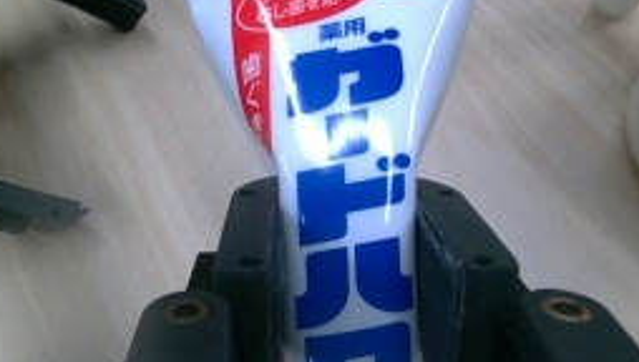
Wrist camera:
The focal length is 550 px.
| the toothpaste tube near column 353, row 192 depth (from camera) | 8.7cm |
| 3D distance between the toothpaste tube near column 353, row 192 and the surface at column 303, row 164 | 0.9cm |
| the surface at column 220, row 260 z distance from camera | 7.5cm |
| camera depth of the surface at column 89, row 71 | 24.6cm |
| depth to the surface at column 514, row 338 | 7.3cm |
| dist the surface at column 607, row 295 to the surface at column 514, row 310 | 12.5cm |
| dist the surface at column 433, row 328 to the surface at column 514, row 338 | 1.4cm |
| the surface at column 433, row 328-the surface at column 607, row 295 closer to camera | the surface at column 433, row 328 |
